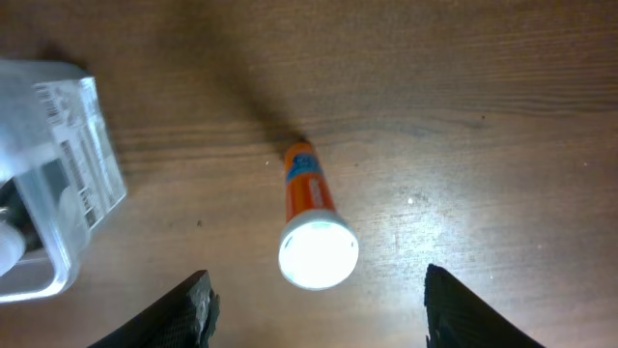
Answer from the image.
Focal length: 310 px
Work out how much the end effector should move sideways and vertically to point at the container at (59, 164). In m, please.
For a straight-on approach to the container at (59, 164), shift the end effector 0.138 meters to the left and 0.003 meters up.
Along the approach direction, how far is the container at (59, 164) past the fingertips? In m, please.
Moving straight along its axis, the tool tip reaches the level of the container at (59, 164) after 0.086 meters.
